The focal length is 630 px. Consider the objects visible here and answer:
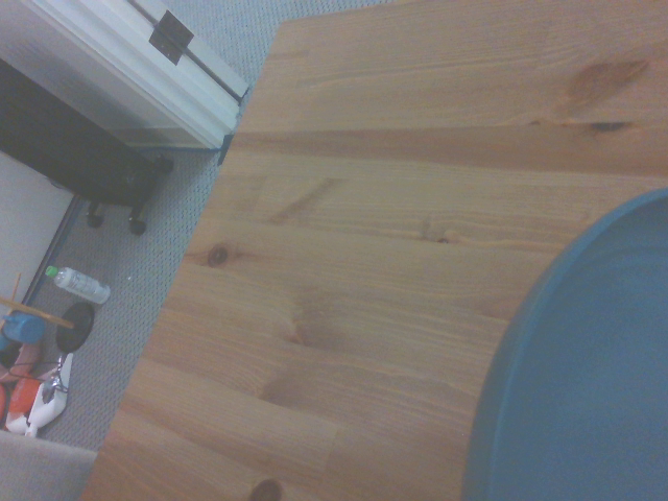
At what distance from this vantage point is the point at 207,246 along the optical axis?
59.0cm

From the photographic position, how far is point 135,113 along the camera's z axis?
210.9cm

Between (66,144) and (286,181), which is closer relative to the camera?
(286,181)

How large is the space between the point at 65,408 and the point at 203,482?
168.9 centimetres

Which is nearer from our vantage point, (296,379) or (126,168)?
(296,379)

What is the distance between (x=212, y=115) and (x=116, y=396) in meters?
0.920

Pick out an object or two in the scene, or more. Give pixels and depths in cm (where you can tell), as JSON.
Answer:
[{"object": "small bottle", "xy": [78, 285], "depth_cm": 199.8}, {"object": "plate", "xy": [585, 387]}]

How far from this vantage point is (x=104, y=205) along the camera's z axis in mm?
2332

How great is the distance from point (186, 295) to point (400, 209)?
220 mm

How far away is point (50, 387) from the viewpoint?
6.580 ft

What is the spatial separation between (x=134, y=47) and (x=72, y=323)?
0.916 metres

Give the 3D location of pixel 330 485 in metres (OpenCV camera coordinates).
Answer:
(0.000, 0.149, 0.416)

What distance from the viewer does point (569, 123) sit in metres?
0.430

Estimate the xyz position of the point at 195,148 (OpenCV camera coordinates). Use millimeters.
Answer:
(-465, -378, 2179)

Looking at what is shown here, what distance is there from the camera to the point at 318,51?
24.40 inches

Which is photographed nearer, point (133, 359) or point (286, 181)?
point (286, 181)

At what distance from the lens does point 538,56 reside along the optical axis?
0.469 meters

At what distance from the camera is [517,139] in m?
0.448
